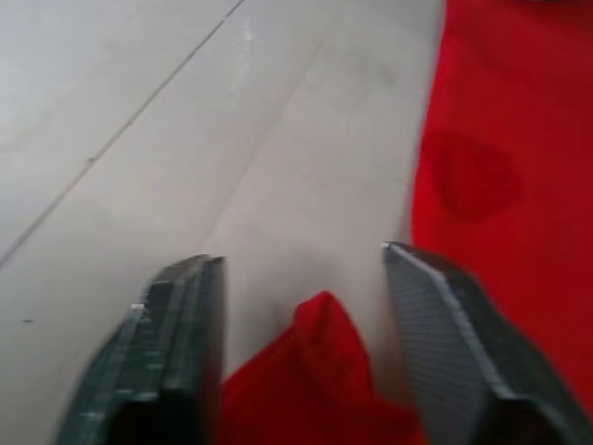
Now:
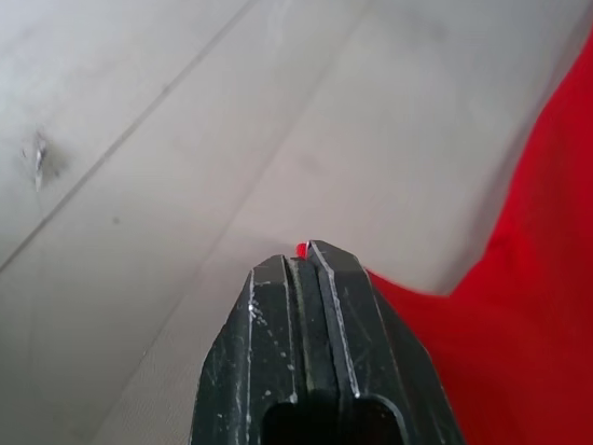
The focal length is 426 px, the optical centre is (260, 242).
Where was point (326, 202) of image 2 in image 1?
[271, 276]
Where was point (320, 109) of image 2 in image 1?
[262, 170]
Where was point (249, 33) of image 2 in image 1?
[183, 93]
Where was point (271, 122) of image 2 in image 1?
[207, 189]
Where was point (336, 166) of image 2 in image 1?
[281, 234]
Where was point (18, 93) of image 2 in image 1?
out of view
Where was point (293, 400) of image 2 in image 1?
on the gripper
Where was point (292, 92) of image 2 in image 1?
[230, 153]
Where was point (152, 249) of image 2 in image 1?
[70, 352]
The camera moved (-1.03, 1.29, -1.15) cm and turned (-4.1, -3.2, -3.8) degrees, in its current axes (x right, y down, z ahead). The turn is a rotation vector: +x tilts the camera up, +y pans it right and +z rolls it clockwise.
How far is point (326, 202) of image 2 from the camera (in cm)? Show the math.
Same point in image 1: (271, 276)
Lens distortion: small
Without the rotation = (271, 276) rotated by (4.1, 3.2, 3.8) degrees = (294, 247)
Shift in y = 247 - 202 = 45 px
Pixels from centre = 247 - 242 = 5 px
Depth = (focal length * move down - pixels from centre * move ahead) / shift = (426 * 1.29 - 5 * (-1.15)) / 45 = (549.54 - (-5.75)) / 45 = 555.29 / 45 = 12.3 cm
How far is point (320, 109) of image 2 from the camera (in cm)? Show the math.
Same point in image 1: (262, 170)
Lens distortion: small
Without the rotation = (262, 170) rotated by (4.1, 3.2, 3.8) degrees = (292, 139)
Shift in y = 139 - 109 = 30 px
Pixels from centre = 139 - 242 = -103 px
Depth = (focal length * move down - pixels from centre * move ahead) / shift = (426 * 1.29 - (-103) * (-1.15)) / 30 = (549.54 - 118.45) / 30 = 431.09 / 30 = 14.4 cm
